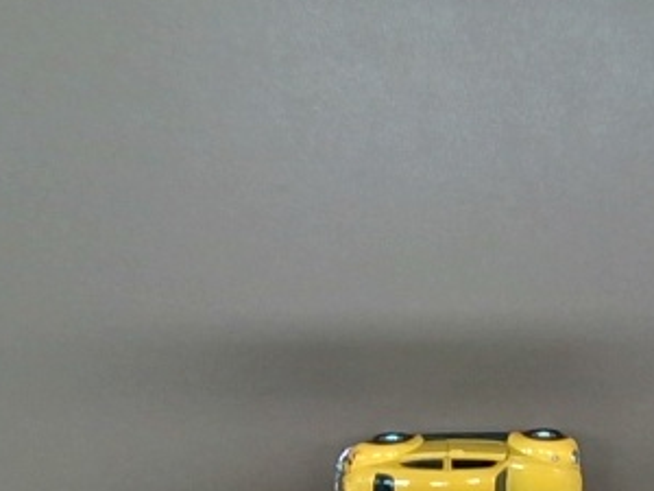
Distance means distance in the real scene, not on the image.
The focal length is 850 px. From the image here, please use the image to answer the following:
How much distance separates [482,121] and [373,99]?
0.05 metres

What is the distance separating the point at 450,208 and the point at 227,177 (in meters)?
0.10

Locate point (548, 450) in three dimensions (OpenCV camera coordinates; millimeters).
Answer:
(96, 89, 353)

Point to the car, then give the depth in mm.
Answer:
(454,489), 344 mm

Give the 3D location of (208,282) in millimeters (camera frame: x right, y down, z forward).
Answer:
(-52, 17, 385)

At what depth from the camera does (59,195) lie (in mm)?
392

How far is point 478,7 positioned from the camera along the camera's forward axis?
0.36m

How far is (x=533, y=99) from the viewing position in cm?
36.1

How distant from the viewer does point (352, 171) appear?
374 millimetres

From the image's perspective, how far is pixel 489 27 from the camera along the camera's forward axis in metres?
0.36

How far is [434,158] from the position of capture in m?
0.37

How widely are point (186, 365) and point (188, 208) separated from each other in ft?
0.23

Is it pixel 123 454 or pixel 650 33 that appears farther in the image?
pixel 123 454

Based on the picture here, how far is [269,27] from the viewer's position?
0.38 m

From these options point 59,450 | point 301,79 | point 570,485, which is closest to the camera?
point 570,485

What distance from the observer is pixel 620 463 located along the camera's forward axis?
36.5 centimetres

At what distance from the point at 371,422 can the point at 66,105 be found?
0.19 m

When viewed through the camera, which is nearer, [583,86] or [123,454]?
[583,86]
